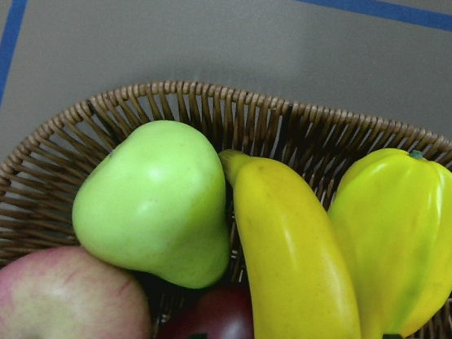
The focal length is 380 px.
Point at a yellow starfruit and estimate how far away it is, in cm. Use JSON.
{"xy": [404, 234], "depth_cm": 15.3}
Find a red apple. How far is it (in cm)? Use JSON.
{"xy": [57, 293], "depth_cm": 15.7}
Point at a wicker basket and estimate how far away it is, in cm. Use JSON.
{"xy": [204, 102], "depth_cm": 19.4}
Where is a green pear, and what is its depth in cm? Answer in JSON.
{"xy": [154, 201], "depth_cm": 15.9}
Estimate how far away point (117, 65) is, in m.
0.235
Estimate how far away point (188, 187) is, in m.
0.163
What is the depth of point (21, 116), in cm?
23.4
